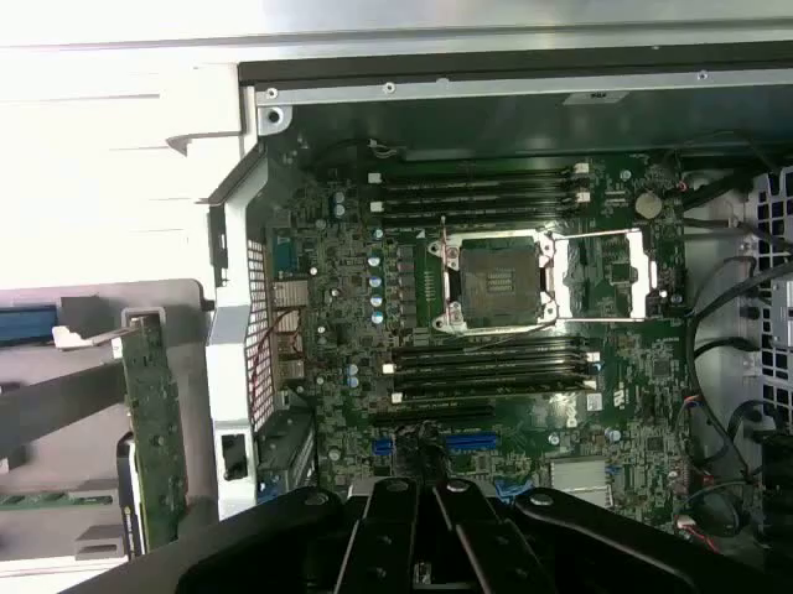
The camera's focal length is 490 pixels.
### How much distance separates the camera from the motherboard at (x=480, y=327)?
0.360 m.

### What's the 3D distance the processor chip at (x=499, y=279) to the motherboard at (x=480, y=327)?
0.038 m.

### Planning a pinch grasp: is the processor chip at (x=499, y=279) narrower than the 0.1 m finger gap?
Yes.

